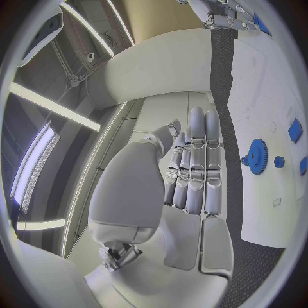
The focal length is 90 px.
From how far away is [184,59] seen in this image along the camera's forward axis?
0.808 metres

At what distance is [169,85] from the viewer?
44.24 inches

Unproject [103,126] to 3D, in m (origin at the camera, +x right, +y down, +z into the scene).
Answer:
(-1.057, -0.467, 1.559)

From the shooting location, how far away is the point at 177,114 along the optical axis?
5.062ft

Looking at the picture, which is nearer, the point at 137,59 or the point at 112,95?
the point at 137,59

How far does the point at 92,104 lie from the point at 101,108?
232mm

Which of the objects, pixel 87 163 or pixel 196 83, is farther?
pixel 87 163

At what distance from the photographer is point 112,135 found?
1880mm

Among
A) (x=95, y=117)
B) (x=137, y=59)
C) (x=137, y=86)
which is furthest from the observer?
(x=95, y=117)

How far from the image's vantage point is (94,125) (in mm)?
1327

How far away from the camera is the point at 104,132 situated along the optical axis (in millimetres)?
1510

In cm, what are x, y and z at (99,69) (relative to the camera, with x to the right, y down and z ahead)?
(-102.0, -123.2, 109.6)

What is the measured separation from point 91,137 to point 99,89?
79.6 centimetres

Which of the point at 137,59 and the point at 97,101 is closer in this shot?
the point at 137,59

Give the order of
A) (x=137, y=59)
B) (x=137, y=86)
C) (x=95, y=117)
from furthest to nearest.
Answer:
(x=95, y=117), (x=137, y=86), (x=137, y=59)

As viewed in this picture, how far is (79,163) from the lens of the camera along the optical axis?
1.299m

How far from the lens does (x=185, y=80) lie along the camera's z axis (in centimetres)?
100.7

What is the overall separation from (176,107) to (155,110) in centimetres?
44.0

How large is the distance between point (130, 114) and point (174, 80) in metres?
1.357

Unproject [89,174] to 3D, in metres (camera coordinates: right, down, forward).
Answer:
(-1.252, 0.295, 1.363)

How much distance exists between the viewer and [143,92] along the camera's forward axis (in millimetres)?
1297

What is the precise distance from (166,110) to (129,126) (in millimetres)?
846

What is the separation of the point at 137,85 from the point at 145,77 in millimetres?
189
